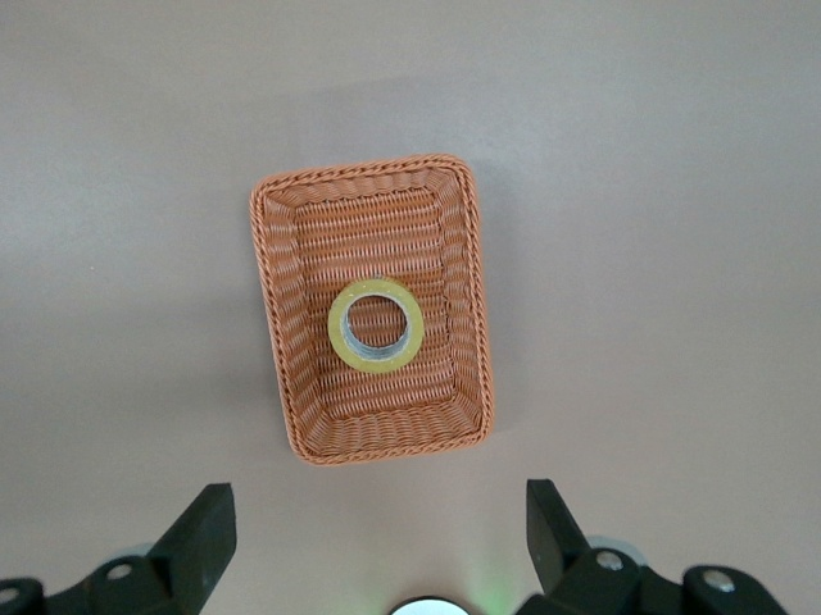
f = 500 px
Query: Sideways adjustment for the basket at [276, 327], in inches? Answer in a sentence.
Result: The lateral move that lines the hand up with the basket at [276, 327] is 5.5 in left.
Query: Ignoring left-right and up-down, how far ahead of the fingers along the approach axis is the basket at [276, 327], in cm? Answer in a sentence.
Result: The axial distance from the jaws to the basket at [276, 327] is 39.7 cm.
